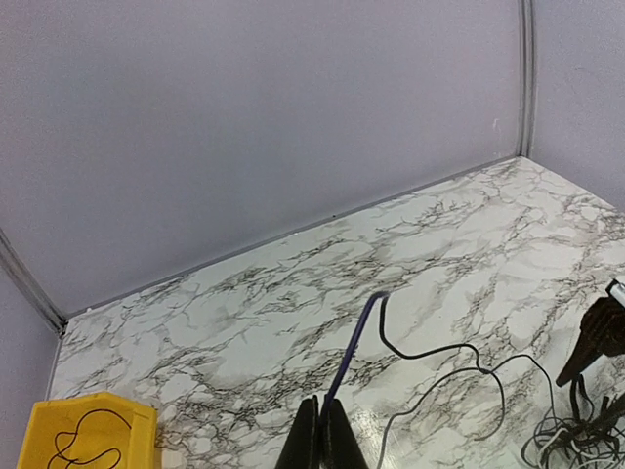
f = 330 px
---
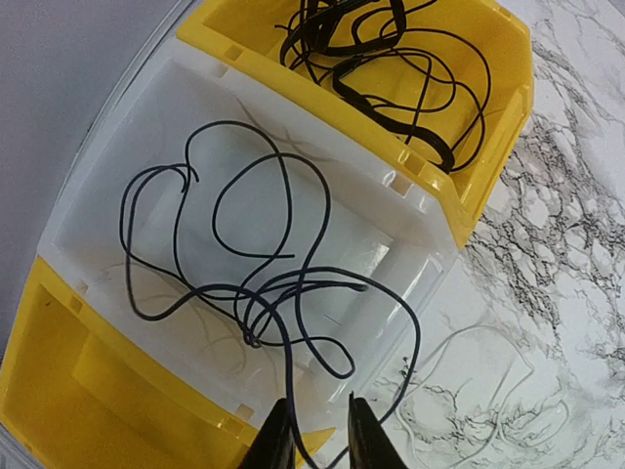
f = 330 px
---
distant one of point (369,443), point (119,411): Point (119,411)
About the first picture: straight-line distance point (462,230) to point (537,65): 485 mm
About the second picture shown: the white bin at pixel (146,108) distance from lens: 127 mm
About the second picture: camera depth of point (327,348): 198 mm
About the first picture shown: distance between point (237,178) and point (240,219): 80 mm
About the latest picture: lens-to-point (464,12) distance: 139 mm
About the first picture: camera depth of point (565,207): 513 mm
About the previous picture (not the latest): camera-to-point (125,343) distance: 461 mm
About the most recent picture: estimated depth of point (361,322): 181 mm
